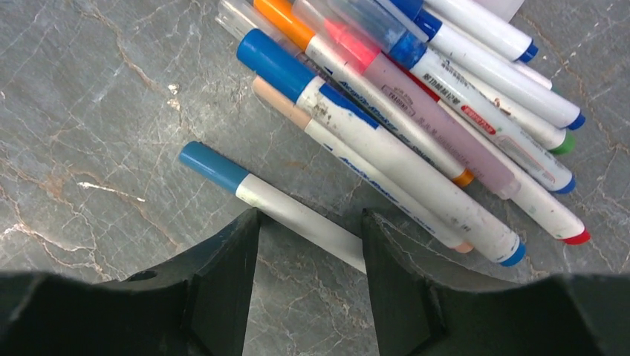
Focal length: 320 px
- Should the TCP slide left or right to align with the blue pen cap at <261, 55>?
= left
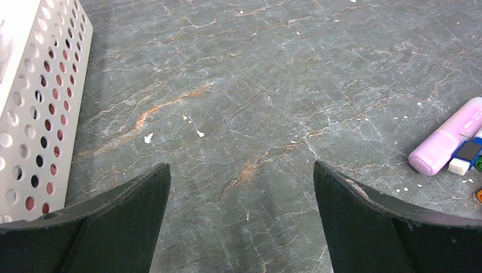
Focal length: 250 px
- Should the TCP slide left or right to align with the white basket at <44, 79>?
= left
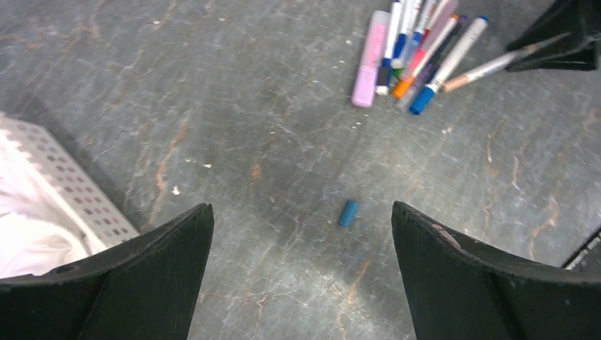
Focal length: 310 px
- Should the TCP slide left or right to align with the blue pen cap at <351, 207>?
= right
